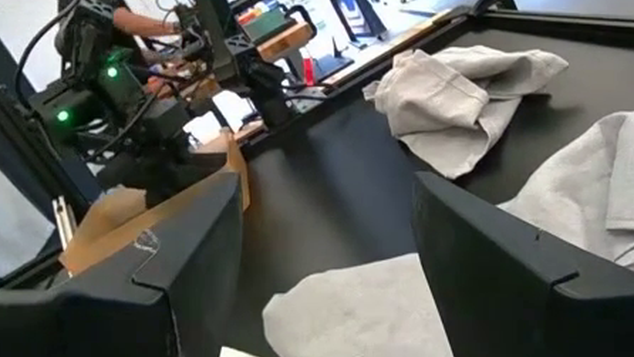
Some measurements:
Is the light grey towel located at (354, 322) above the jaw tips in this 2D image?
no
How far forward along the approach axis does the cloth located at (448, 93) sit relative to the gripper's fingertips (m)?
0.362
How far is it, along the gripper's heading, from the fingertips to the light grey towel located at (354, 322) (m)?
0.135
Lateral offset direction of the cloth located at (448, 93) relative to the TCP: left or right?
right
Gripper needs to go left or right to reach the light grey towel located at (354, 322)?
right
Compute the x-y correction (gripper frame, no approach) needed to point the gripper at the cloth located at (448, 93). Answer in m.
right: 0.150 / down: 0.091
